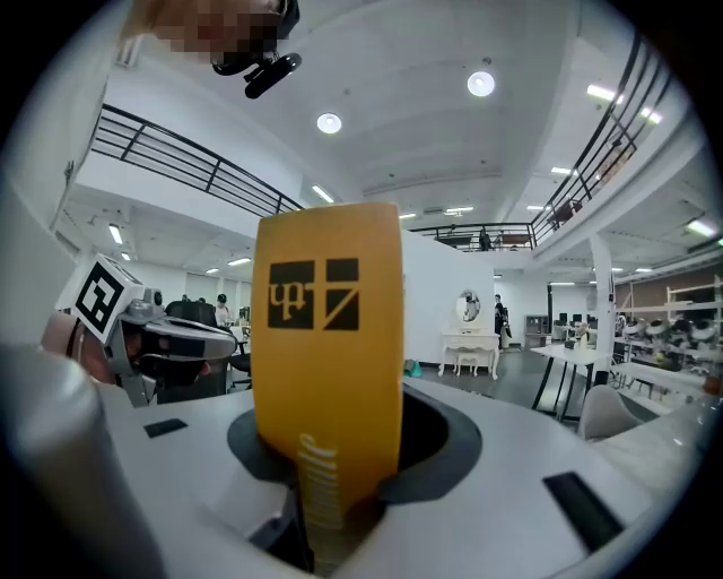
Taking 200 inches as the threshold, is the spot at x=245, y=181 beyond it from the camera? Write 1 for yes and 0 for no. 0
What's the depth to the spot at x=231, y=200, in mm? The spot at x=231, y=200 sits about 2427 millimeters away.
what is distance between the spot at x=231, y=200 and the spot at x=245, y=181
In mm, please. Straight line: 531 millimeters.
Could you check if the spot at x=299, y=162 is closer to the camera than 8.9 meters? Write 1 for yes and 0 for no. 1
